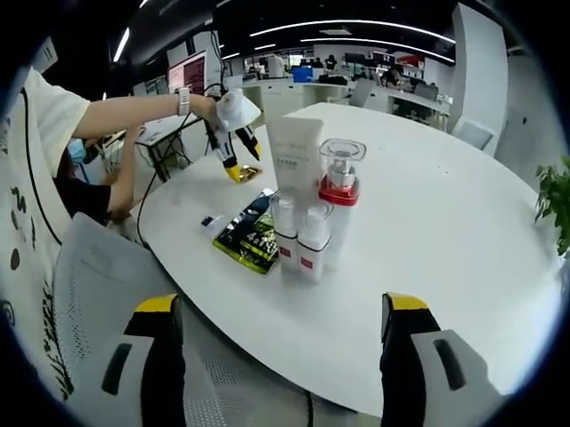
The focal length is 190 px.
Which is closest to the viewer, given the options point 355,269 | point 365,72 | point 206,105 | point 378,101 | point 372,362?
point 372,362

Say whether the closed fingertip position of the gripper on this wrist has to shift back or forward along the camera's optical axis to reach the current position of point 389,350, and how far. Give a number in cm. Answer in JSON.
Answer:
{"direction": "back", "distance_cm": 6.9}

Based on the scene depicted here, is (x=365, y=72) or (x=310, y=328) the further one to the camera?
(x=365, y=72)

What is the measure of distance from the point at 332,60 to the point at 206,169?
543.7 centimetres

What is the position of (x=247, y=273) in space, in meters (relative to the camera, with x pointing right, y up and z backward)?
(-0.049, -0.083, -0.254)

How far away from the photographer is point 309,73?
2.103 m

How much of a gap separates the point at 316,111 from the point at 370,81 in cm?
127.4

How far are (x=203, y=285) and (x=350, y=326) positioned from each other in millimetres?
206

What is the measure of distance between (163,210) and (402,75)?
12.645 feet

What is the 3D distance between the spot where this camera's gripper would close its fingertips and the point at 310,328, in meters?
0.102

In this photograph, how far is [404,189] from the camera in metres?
0.351

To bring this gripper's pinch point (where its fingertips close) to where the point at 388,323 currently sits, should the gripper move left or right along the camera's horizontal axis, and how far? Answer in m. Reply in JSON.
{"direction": "right", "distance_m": 0.043}

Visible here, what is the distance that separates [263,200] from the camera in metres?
0.364

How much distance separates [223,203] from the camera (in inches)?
14.75

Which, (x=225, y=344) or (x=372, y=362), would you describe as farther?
(x=225, y=344)

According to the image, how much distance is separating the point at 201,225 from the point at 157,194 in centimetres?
23.8

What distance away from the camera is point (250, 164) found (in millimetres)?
484

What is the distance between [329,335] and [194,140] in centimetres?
214.2

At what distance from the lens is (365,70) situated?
335.9 cm

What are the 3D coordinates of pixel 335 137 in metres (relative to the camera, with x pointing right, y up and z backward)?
(0.177, 0.257, -0.574)

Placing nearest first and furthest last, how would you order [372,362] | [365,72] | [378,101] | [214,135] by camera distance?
1. [372,362]
2. [214,135]
3. [378,101]
4. [365,72]

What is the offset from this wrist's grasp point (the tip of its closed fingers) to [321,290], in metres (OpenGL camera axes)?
(0.040, -0.042, -0.097)

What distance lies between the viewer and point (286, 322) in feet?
0.652

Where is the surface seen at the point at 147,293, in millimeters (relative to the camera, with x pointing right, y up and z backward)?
(-225, -132, -236)

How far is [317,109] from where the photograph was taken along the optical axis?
2.944 ft

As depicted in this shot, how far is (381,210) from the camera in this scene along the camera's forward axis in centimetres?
31.4

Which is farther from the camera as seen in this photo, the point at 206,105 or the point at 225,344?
the point at 206,105
